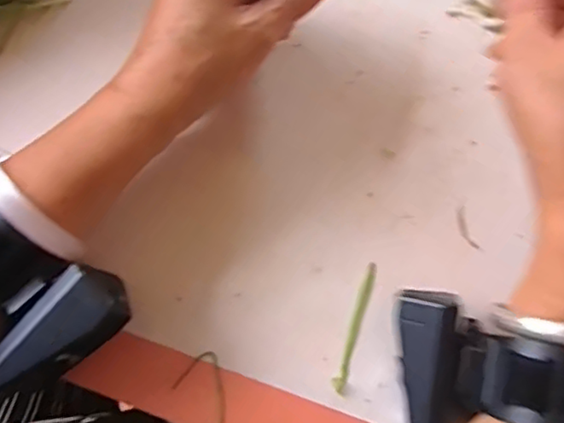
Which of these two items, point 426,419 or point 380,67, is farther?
point 380,67

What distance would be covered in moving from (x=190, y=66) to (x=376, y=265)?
0.15 m

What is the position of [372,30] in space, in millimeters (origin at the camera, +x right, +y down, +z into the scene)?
(53, -109, 380)

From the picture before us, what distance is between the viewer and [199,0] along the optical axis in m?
0.28

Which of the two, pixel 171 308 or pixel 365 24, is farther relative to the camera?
pixel 365 24

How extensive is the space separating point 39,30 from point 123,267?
6.15 inches

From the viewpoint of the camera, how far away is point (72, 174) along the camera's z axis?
27.8 cm

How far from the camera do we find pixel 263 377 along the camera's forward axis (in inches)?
13.17

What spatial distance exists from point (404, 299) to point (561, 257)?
2.89 inches

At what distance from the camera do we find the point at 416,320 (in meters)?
0.31

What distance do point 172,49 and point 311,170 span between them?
0.11 meters

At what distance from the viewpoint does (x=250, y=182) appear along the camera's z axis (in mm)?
347

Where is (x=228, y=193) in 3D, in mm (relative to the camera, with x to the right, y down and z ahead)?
(-30, -10, 344)

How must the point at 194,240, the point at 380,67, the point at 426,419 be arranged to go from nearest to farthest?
the point at 426,419, the point at 194,240, the point at 380,67

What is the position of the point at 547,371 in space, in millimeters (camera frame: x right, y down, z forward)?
(106, 64, 270)

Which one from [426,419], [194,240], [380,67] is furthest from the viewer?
[380,67]

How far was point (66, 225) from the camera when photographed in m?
0.29

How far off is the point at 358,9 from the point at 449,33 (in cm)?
5.5

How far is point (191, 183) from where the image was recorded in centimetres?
33.8

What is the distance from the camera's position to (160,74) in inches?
11.08

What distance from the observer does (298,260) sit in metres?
0.35

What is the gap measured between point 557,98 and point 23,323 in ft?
0.83

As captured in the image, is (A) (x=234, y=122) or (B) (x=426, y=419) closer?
(B) (x=426, y=419)
